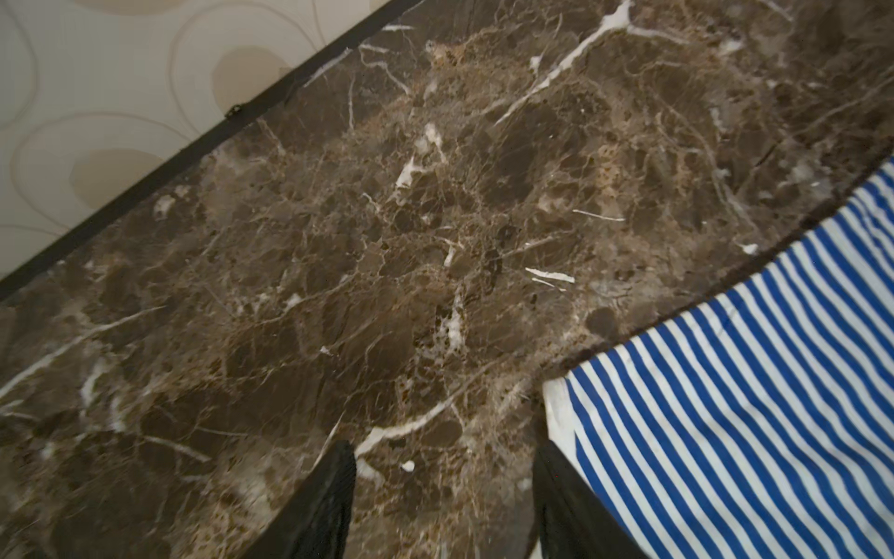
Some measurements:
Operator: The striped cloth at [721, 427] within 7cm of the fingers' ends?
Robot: no
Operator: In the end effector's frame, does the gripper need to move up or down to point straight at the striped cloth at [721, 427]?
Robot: down
